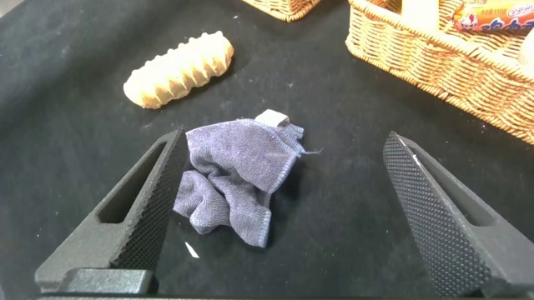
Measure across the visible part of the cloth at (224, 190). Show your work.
True size ≈ 13.7 cm
Endpoints: (199, 233), (271, 111)
Size in the image = sqrt((271 - 199)^2 + (233 - 111)^2) = 142 px
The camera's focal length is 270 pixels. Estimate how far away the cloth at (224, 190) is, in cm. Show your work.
Depth = focal length * true size / size in the image = 270 * 13.7 / 142 = 26.0 cm
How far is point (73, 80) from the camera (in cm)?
42.6
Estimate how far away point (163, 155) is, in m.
0.108
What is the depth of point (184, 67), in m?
0.330
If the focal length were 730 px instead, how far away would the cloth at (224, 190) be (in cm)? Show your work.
Depth = focal length * true size / size in the image = 730 * 13.7 / 142 = 70.4 cm
